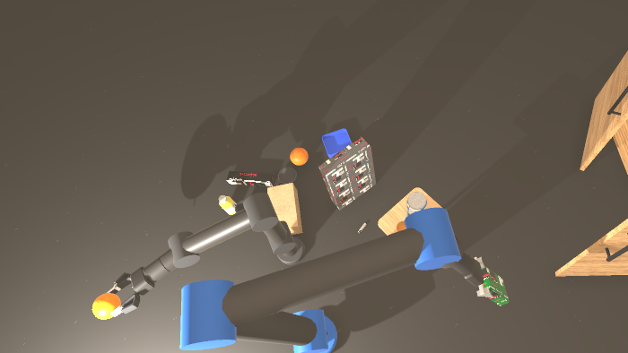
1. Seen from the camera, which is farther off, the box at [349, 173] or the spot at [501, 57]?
The spot at [501, 57]
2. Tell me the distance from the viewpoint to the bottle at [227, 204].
Approximately 167 centimetres
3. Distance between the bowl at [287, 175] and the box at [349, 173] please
Approximately 39 centimetres
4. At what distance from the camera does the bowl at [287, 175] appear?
Approximately 177 centimetres
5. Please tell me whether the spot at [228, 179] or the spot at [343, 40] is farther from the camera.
The spot at [343, 40]
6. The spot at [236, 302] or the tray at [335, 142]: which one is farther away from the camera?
The tray at [335, 142]
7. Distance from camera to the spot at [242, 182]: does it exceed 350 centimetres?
No
